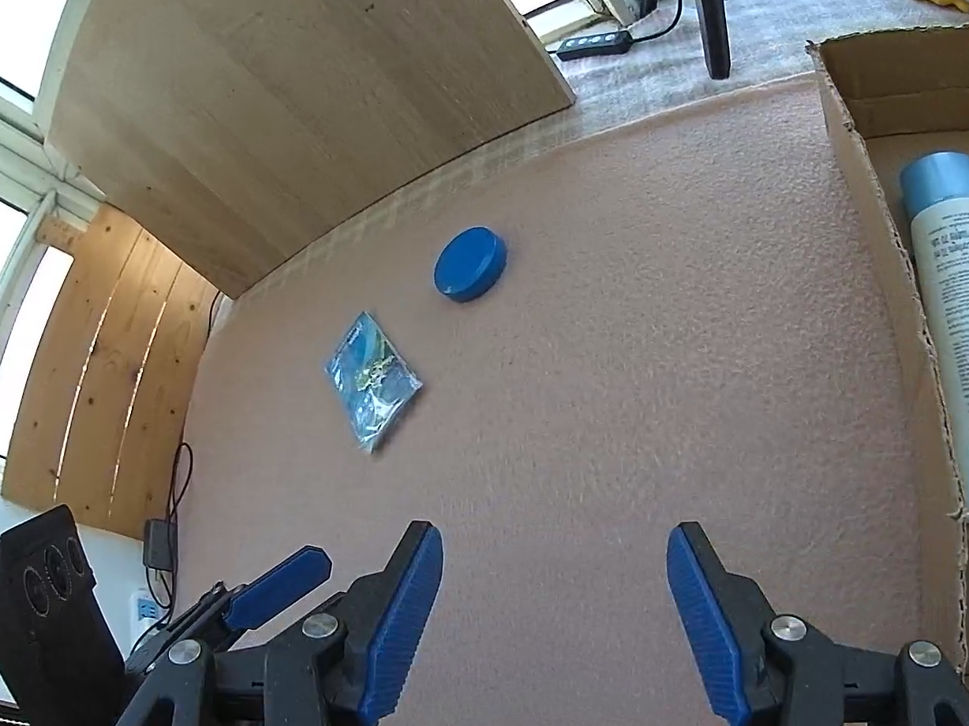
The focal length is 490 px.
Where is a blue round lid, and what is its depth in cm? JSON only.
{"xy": [469, 266], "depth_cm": 28.4}
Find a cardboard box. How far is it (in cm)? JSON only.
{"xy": [903, 95], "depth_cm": 15.0}
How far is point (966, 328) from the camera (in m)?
0.11
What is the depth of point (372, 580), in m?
0.09
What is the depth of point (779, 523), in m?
0.17
